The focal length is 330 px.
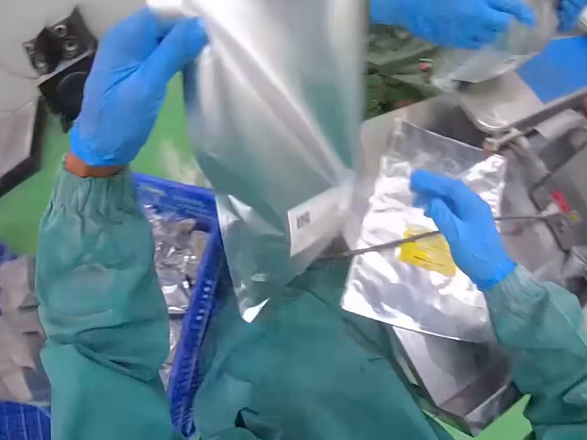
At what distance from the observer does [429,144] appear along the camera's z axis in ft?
1.74

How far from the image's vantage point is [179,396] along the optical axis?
0.56m

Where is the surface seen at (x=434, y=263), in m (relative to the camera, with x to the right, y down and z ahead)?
(0.218, 0.070, 0.473)

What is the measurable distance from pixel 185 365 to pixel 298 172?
48.7 centimetres

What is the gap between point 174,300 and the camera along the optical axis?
72.3cm

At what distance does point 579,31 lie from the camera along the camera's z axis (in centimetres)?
45.7

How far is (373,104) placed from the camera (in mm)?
986

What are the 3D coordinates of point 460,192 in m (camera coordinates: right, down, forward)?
(0.181, -0.029, 0.321)

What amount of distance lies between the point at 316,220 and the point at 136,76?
0.654ft

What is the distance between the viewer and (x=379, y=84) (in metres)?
0.92

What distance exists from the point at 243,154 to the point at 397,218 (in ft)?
1.06

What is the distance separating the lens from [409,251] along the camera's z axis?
48.0 cm

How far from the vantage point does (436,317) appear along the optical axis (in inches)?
16.76

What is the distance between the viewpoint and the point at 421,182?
35.3cm

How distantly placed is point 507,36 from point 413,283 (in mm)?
363

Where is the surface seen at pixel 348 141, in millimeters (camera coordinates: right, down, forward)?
(46, -67, 272)
